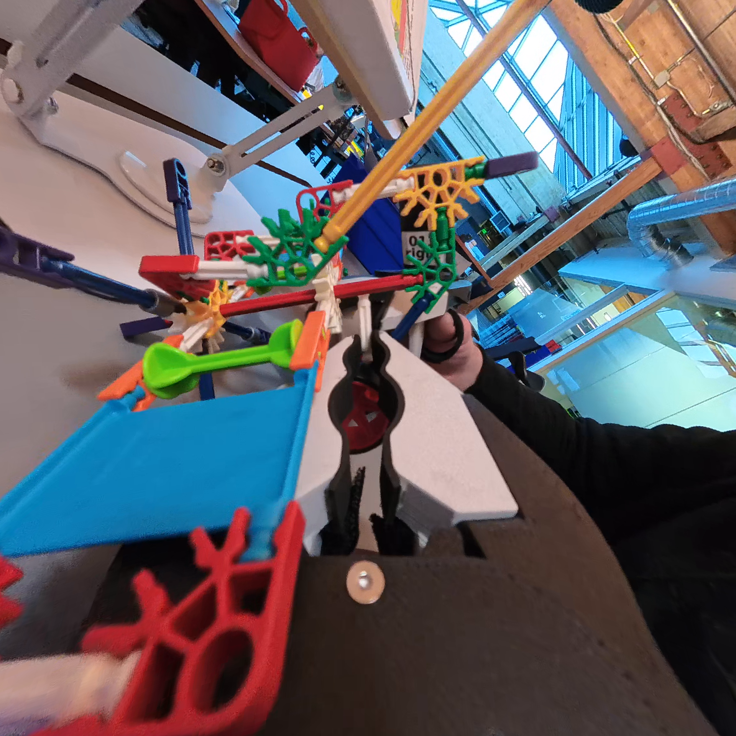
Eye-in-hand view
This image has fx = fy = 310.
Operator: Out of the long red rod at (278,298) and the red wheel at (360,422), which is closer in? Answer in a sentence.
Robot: The long red rod is in front.
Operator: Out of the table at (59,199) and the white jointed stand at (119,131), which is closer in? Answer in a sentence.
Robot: The table is in front.
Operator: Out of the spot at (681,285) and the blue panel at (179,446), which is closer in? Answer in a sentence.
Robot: The blue panel at (179,446) is in front.
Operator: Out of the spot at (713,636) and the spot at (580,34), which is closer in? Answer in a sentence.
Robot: The spot at (713,636) is in front.
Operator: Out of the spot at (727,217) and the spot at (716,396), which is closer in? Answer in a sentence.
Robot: The spot at (716,396) is in front.
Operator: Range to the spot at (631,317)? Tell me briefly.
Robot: 3.590 m from the camera.
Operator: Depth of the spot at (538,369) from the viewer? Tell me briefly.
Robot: 4.091 m.
